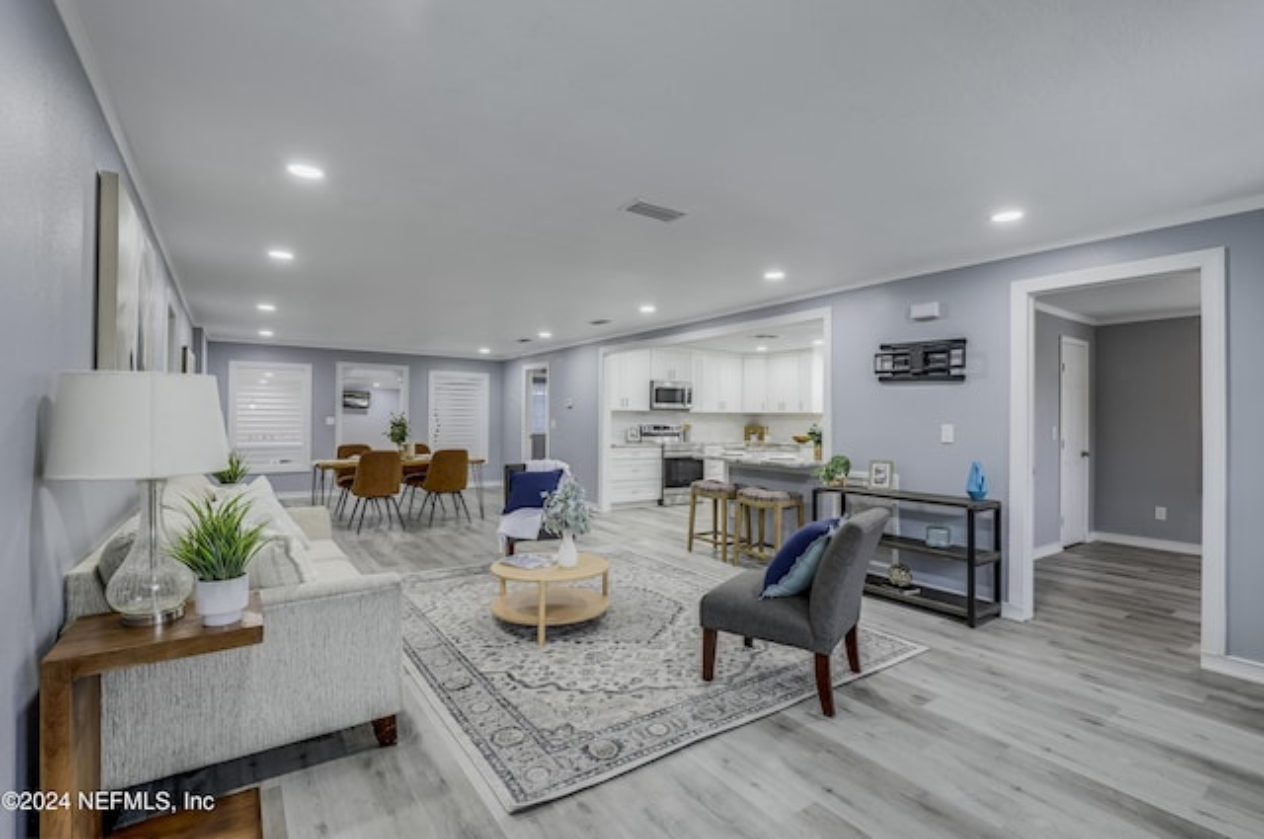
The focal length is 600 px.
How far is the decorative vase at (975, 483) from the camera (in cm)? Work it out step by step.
Edge pixels: (976, 460), (976, 500)
Actual size ≈ 26.2 cm
Size in pixels = 500 − 460 = 40 px
Depth = focal length × actual size ÷ size in pixels = 600 × 26.2 ÷ 40 = 393.0 cm
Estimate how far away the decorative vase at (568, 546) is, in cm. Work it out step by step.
Edge pixels: (570, 530), (565, 568)
Actual size ≈ 22.1 cm
Size in pixels = √((570 − 565)² + (568 − 530)²) = 38 px
Depth = focal length × actual size ÷ size in pixels = 600 × 22.1 ÷ 38 = 348.9 cm
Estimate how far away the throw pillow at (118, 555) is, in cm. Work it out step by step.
Edge pixels: (133, 531), (101, 583)
Actual size ≈ 18.6 cm
Size in pixels = √((133 − 101)² + (583 − 531)²) = 61 px
Depth = focal length × actual size ÷ size in pixels = 600 × 18.6 ÷ 61 = 183.0 cm
